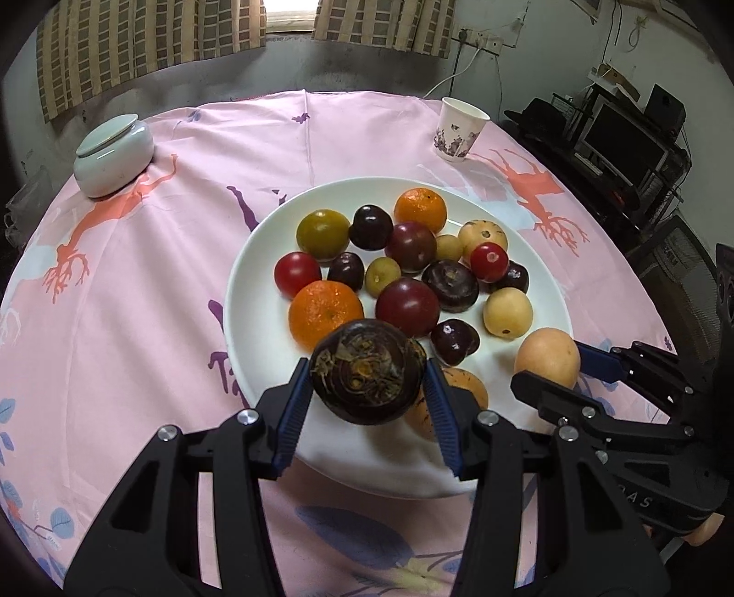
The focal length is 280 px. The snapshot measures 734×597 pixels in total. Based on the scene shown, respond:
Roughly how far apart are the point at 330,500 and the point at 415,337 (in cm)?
11.4

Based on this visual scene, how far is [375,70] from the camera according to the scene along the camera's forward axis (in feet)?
2.656

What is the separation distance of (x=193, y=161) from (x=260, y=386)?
314 millimetres

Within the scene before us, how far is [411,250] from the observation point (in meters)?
0.202

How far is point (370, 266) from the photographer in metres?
0.196

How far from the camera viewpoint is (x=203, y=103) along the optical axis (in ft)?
2.345

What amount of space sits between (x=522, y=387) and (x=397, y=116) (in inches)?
18.77

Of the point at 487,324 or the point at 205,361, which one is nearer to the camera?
the point at 205,361

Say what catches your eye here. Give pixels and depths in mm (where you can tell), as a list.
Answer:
- dark purple-brown round fruit (367, 372): 102 mm
- tan fruit (546, 356): 126 mm
- pale lidded jar (114, 155)
- white plate (257, 275): 182 mm
- paper cup (458, 131): 326 mm
- pink round tablecloth (161, 298): 181 mm

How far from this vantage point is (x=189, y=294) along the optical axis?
0.181 m

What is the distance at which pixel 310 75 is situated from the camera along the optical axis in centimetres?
77.1

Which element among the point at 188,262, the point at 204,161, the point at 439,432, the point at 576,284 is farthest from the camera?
the point at 204,161

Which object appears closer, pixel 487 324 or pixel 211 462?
pixel 211 462

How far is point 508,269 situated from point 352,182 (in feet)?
0.507

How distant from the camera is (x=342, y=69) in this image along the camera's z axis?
0.780 meters

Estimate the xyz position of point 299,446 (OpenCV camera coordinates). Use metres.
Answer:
(-0.032, 0.074, 0.119)

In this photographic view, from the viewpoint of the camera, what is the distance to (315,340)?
0.509 feet

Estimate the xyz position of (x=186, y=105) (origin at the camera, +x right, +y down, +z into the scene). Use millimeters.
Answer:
(-649, -668, 691)
